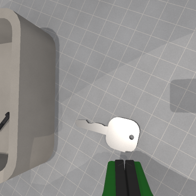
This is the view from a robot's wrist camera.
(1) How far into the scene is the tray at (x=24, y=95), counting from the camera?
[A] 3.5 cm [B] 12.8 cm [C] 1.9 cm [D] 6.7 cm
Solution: B
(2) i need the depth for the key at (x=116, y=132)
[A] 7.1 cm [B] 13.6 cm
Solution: B
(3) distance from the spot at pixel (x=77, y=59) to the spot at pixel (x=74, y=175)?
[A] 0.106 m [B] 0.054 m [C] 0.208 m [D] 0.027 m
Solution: A
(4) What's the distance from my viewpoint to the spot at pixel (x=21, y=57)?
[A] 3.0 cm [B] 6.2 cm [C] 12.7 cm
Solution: C
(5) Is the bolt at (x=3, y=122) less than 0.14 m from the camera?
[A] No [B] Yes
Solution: A
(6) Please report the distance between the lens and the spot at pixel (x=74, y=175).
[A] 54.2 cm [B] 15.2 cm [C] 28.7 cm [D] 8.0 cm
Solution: B
